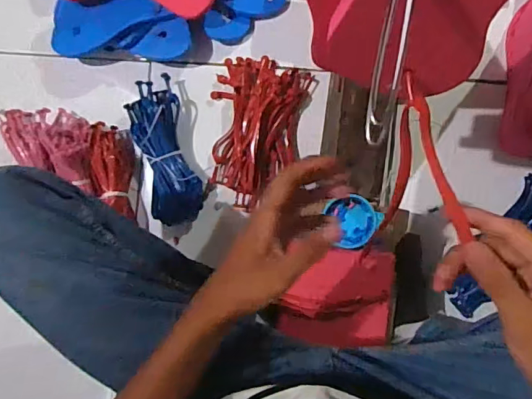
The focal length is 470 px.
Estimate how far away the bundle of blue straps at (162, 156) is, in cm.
73.9
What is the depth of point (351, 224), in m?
0.625
